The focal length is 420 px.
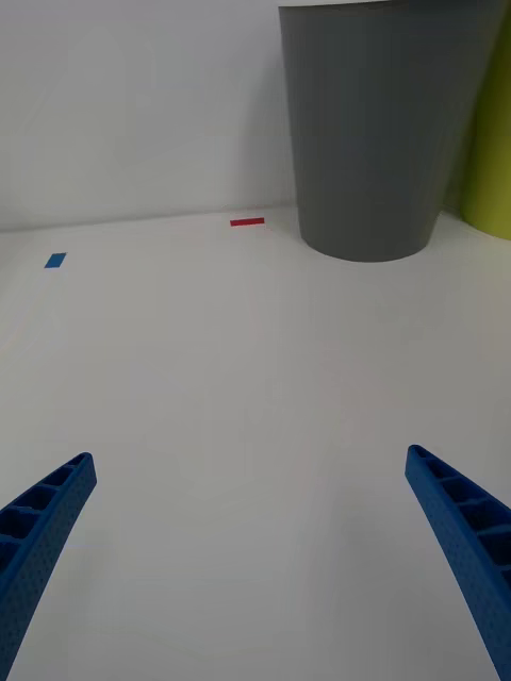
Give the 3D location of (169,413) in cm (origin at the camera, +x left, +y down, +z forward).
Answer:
(6.1, 5.1, 30.3)

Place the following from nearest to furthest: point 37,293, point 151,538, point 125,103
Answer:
point 151,538 < point 37,293 < point 125,103

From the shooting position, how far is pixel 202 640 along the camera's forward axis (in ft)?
0.614

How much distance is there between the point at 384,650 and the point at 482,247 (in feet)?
1.399

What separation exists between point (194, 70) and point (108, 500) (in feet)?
1.541

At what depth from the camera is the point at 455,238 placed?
48.8 centimetres

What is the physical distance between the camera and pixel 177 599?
20.2 cm

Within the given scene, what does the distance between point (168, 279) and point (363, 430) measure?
0.274 metres

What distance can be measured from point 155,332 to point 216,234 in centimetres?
20.3

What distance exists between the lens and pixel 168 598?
0.202 m

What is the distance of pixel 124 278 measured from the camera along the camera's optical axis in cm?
46.4

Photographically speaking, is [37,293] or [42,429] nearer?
[42,429]

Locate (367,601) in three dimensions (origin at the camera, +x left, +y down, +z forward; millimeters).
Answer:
(-54, 122, 196)

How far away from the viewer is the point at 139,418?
0.988ft

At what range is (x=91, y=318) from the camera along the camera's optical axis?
40.7 centimetres

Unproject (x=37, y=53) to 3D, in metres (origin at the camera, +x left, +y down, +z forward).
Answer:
(0.238, -0.319, 0.457)

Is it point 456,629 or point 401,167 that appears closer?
point 456,629

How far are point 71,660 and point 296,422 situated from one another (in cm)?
17.4

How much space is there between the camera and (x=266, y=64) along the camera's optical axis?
1.579ft

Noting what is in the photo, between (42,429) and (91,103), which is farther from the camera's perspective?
(91,103)

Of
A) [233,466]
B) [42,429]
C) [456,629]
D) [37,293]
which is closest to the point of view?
[456,629]

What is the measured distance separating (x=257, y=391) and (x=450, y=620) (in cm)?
17.9

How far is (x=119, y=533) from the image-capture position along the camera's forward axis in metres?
0.231
